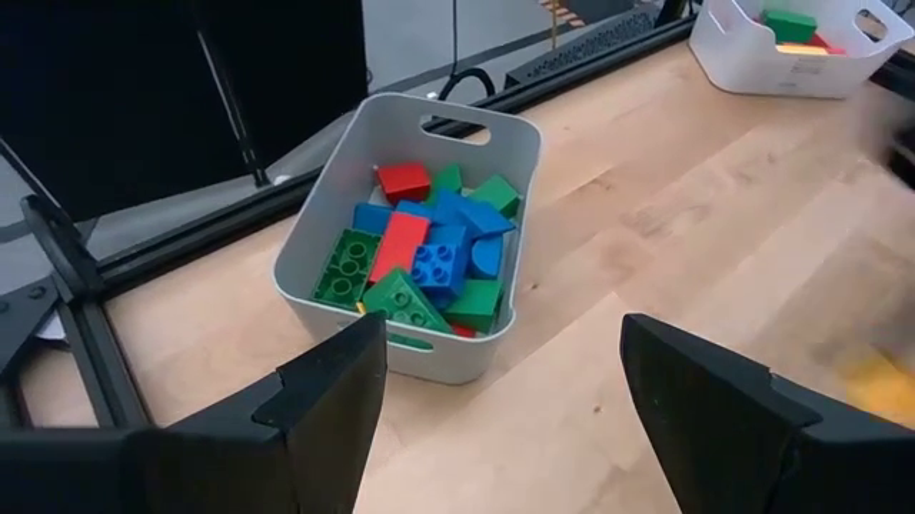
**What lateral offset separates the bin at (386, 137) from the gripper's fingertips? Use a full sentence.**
Seen from the wrist camera, the bin at (386, 137) is offset from the fingertips by 7.3 centimetres to the left.

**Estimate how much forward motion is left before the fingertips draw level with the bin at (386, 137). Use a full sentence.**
In the pointing direction, the distance still to close between the jaws and the bin at (386, 137) is 29.9 centimetres.

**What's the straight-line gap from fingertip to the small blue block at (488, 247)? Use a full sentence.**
Right now, the small blue block at (488, 247) is 23.5 centimetres from the gripper tips.

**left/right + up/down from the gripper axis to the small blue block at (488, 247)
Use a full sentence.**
Aligning the claw with the small blue block at (488, 247) in the gripper's own frame takes 0.9 centimetres to the right and 5.2 centimetres down.

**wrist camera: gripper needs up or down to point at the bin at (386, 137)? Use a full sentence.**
Seen from the hand camera, aiming at the bin at (386, 137) calls for a shift up.

